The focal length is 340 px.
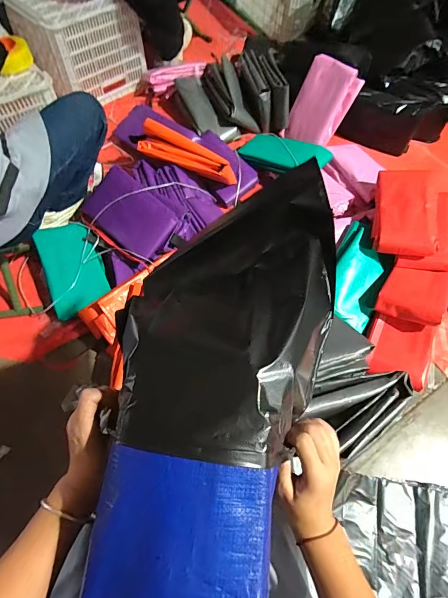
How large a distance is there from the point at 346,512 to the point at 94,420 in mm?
735

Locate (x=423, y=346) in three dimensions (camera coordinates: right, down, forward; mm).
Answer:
(551, 131, 945)

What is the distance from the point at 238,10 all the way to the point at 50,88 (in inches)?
55.47

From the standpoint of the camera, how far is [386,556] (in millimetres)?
772

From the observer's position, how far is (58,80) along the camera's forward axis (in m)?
1.34

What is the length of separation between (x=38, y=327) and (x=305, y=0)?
1.77 metres

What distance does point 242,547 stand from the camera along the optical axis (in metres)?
0.28

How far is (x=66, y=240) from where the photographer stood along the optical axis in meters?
1.00

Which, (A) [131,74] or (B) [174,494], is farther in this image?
(A) [131,74]

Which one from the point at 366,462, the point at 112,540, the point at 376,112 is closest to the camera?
the point at 112,540

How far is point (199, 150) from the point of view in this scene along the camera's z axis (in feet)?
3.55

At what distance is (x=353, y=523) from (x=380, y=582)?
114 mm

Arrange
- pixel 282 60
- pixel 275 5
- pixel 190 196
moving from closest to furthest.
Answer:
1. pixel 190 196
2. pixel 282 60
3. pixel 275 5

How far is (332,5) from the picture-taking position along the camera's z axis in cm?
128.6

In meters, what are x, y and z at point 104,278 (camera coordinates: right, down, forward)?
(-0.356, -0.060, 1.014)

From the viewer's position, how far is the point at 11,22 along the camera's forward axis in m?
1.30

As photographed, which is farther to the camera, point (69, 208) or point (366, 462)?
point (69, 208)

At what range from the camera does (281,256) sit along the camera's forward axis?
44.5 cm

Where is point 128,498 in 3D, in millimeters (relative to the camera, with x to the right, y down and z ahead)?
(-82, 171, 293)

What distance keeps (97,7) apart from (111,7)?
51mm

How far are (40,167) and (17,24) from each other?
101.0cm

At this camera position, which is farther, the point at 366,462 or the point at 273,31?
the point at 273,31

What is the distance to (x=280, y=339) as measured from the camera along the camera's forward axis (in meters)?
0.34
